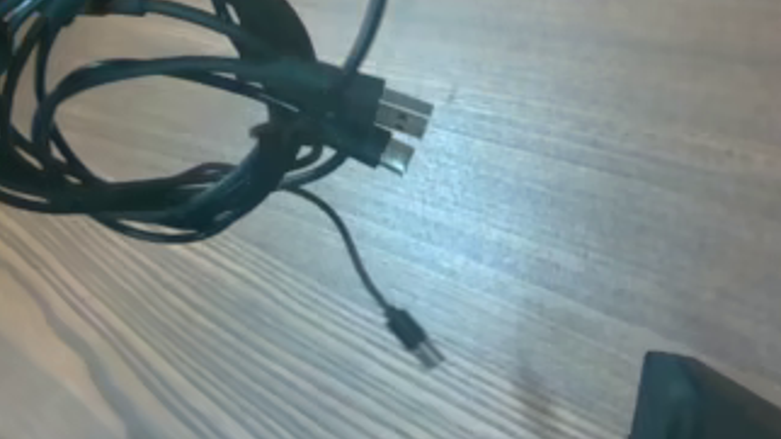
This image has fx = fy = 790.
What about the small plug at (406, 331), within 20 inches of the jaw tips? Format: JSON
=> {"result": true}
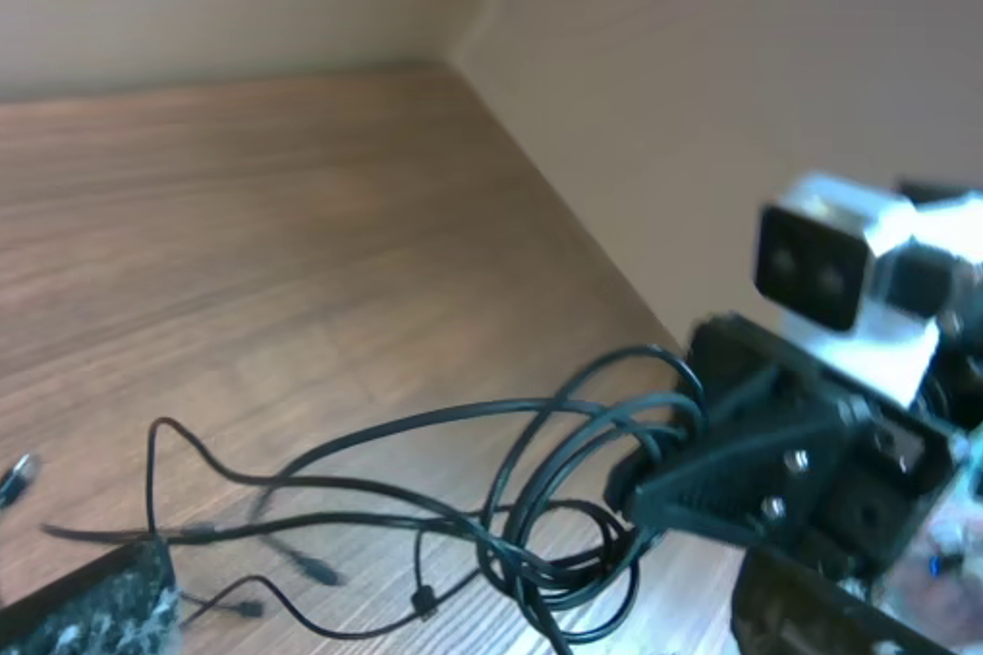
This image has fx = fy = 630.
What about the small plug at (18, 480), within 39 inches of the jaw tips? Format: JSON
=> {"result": true}
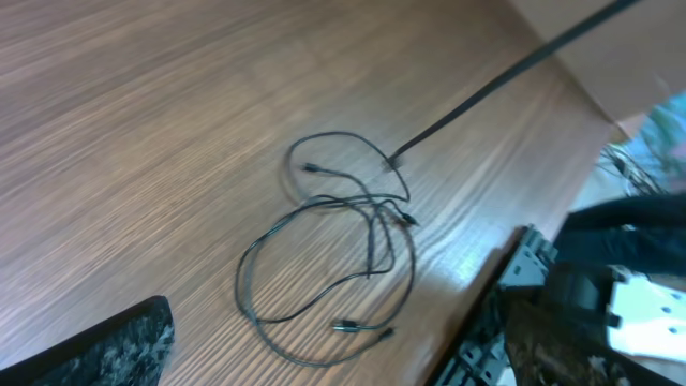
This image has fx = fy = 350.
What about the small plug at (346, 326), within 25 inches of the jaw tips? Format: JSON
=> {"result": true}
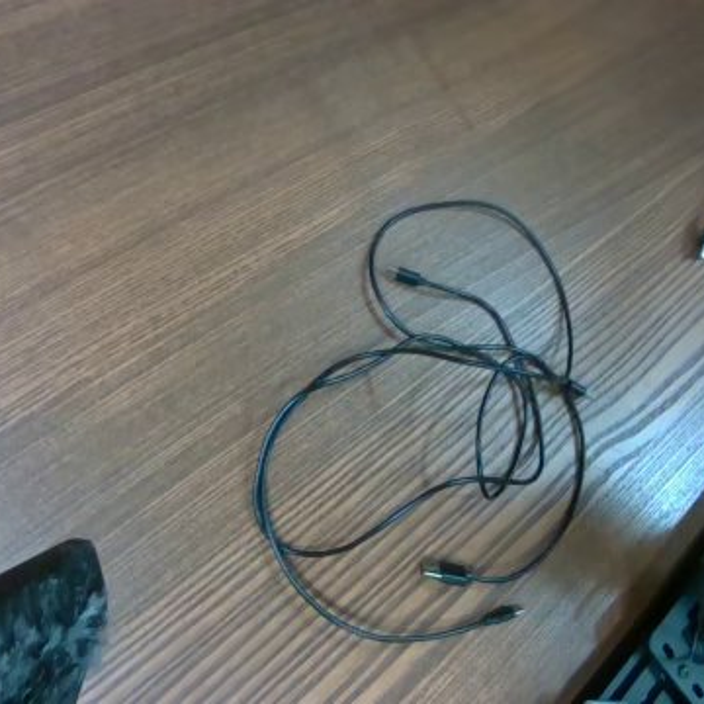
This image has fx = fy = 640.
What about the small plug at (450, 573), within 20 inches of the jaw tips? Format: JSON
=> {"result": true}
